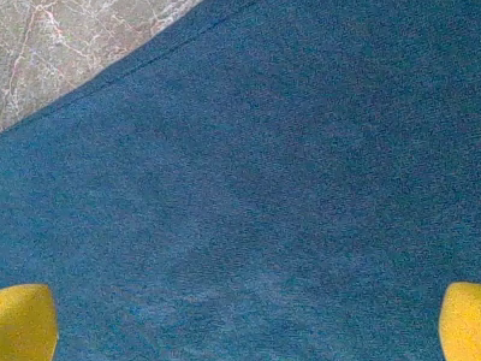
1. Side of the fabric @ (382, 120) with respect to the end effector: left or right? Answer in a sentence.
To grasp the fabric @ (382, 120), the jaws have to slide right.
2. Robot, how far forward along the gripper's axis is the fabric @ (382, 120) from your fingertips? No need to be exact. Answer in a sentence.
The forward distance from the fingertips along the approach axis to the fabric @ (382, 120) is 2 in.
